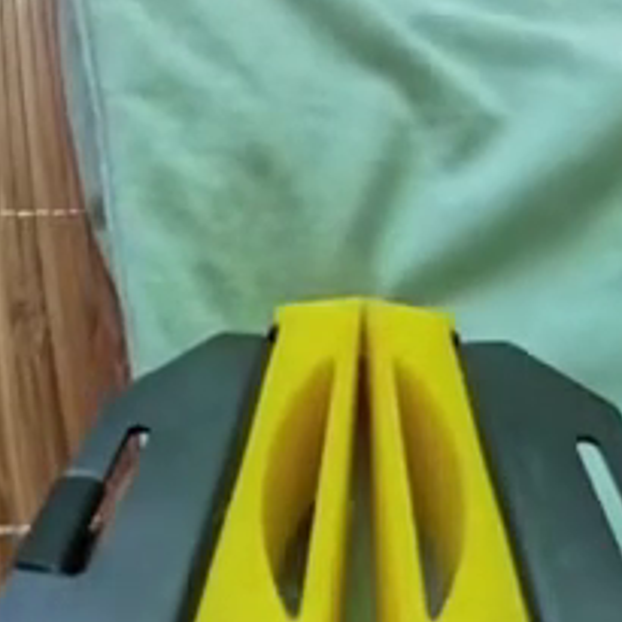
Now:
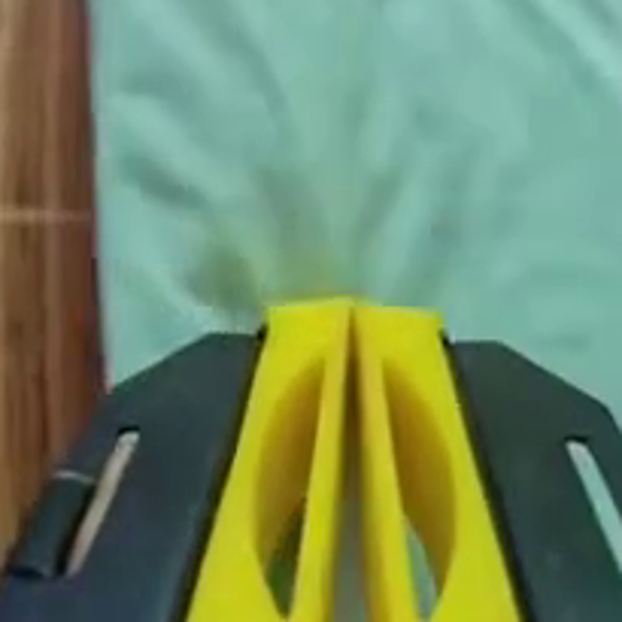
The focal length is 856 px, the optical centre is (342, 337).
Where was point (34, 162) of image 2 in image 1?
[24, 170]
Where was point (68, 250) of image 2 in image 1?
[62, 239]
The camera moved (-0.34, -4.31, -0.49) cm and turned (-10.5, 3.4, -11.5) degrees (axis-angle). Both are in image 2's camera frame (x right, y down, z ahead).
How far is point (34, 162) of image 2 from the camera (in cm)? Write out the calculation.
Same point in image 1: (24, 170)
Lens distortion: too large to triangulate
Depth by eye ≈ 15.8 cm
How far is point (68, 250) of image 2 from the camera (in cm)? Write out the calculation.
Same point in image 1: (62, 239)
Lens distortion: too large to triangulate
Depth by eye ≈ 15.6 cm
